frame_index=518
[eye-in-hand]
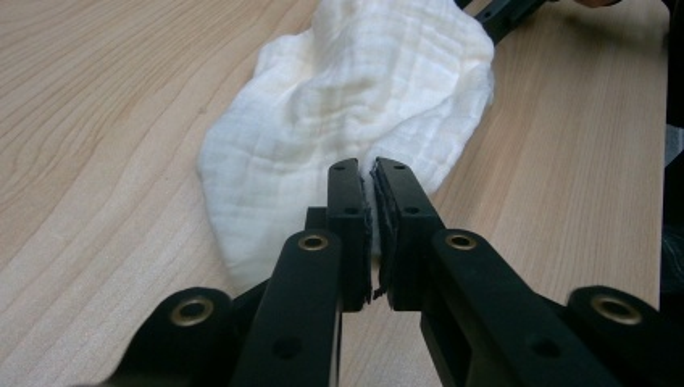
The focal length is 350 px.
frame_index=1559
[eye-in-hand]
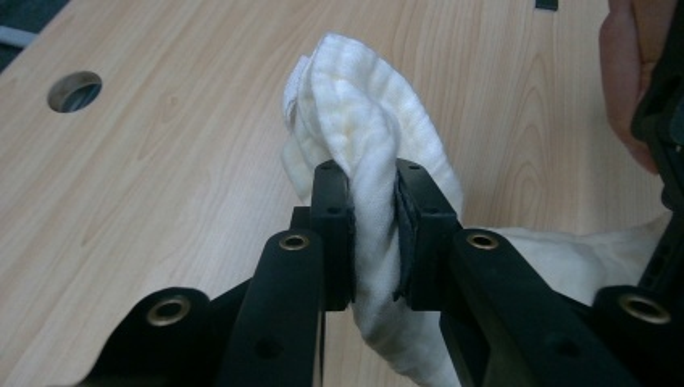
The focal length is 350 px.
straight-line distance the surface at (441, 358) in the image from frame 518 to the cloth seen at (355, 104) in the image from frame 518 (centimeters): 11
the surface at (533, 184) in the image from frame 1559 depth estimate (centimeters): 26
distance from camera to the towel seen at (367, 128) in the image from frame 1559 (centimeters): 10
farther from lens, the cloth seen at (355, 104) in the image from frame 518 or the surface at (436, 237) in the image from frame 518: cloth seen at (355, 104) in the image from frame 518
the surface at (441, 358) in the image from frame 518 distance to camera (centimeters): 7
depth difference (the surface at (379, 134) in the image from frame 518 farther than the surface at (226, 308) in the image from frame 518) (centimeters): 9
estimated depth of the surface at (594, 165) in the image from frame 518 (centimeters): 20
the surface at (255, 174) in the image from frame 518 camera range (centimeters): 15
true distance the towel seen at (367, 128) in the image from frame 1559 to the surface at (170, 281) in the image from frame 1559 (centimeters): 20
